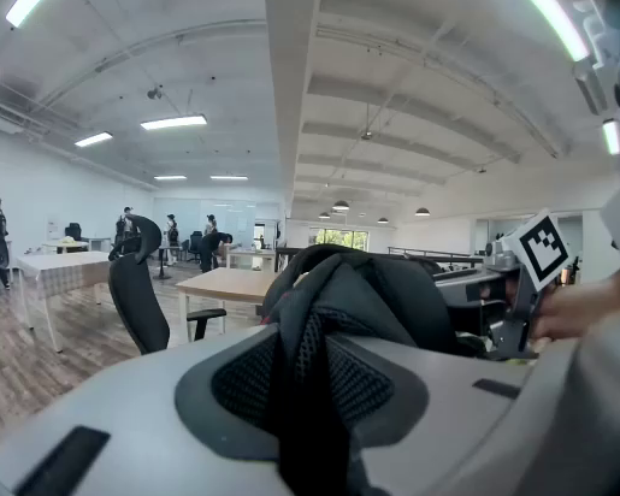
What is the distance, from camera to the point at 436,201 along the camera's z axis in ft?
19.653

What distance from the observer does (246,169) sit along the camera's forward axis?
18.827 ft

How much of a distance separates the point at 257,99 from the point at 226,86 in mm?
625

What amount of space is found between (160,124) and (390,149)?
17.337 ft

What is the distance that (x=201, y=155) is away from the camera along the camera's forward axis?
502.4 centimetres

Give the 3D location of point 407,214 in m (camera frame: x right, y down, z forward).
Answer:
(3.826, -1.267, 6.630)

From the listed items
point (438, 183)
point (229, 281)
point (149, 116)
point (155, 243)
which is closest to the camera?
point (155, 243)

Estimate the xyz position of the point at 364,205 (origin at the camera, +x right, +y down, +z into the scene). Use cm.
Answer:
(204.8, -159.7, 661.1)

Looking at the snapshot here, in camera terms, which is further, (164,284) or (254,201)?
(254,201)

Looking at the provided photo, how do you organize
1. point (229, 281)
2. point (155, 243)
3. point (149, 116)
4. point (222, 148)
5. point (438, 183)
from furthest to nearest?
point (438, 183) → point (222, 148) → point (149, 116) → point (229, 281) → point (155, 243)

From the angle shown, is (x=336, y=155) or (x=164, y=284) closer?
(x=164, y=284)

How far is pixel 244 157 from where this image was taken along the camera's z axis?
533.8 centimetres

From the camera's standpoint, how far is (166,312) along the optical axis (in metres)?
2.056

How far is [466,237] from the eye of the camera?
202.05 inches

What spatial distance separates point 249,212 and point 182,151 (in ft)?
9.978

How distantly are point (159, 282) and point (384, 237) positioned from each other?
24.199 ft

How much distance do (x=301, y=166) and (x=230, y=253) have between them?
3.944 m

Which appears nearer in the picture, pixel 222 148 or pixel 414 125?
pixel 414 125

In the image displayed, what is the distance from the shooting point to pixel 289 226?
6.458 m

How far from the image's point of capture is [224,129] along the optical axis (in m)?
3.673

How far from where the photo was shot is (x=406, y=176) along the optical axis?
5584 mm

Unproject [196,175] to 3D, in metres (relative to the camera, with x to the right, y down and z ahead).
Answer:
(-3.947, -2.547, 5.395)

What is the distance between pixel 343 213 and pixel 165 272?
19.570 feet
